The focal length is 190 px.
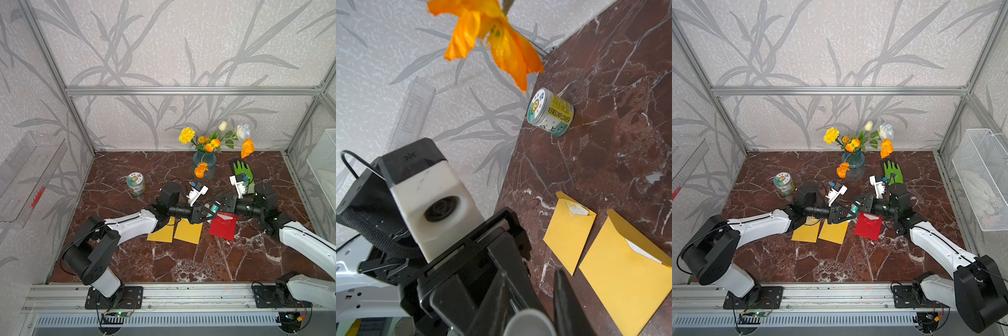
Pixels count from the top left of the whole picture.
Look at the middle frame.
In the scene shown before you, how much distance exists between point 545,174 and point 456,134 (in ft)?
1.303

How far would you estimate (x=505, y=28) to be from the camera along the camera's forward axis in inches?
4.05

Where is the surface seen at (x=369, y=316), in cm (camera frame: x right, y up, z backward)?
(-23.0, -24.2, -36.2)

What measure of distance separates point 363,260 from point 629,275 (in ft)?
1.101

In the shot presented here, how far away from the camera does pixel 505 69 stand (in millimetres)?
108

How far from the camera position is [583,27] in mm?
513

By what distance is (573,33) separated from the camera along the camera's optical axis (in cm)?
57.4

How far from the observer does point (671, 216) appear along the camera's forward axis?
20.1 centimetres

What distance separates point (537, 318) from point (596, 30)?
0.574 m

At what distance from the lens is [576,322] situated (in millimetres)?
60

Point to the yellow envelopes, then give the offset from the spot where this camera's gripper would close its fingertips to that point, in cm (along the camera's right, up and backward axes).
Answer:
(625, 282), offset (14.6, -9.0, -13.5)

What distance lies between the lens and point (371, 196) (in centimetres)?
17.7

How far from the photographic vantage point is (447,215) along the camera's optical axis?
115 mm

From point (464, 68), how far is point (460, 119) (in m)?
0.172

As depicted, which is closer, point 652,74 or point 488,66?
point 652,74

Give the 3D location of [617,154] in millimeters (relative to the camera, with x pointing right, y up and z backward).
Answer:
(191, 21, -295)

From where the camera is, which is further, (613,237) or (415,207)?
(613,237)

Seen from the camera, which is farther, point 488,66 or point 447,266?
point 488,66
